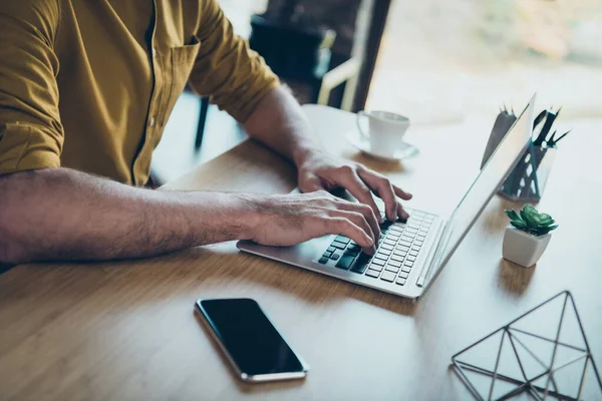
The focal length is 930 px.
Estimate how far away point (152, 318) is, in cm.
103.8
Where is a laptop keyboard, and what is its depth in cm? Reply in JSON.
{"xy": [386, 251], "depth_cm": 124.7}
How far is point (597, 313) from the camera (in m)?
1.25
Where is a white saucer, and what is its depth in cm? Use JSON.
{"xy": [366, 149], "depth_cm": 162.2}
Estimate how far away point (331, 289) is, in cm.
114.8
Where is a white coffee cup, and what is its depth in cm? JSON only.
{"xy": [383, 130], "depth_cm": 159.9}
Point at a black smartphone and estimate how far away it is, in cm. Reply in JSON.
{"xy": [251, 340], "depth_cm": 102.0}
